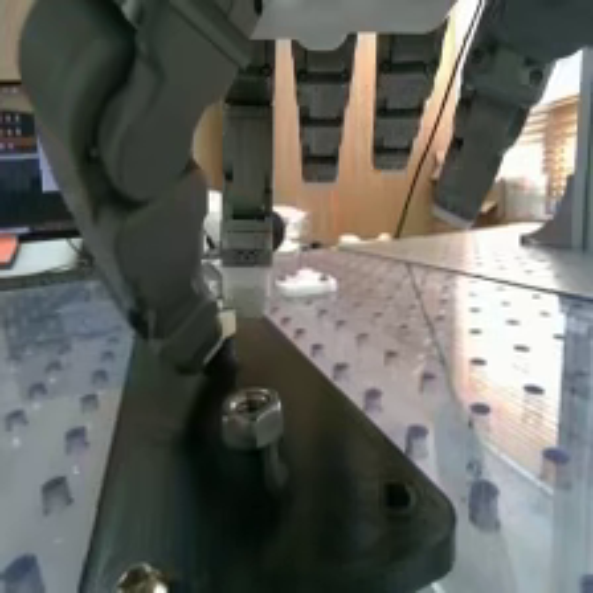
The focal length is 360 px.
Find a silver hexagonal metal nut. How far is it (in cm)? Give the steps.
Pixel: (252, 419)
Edges: (252, 387), (252, 448)
Span in the image = 448 - 387 = 61 px
Real span ≈ 1.3 cm
Distance = focal length * real span / span in the image = 360 * 1.3 / 61 = 7.7 cm
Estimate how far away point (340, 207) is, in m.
2.875
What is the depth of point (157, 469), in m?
0.087
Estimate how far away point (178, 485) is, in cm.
8.2
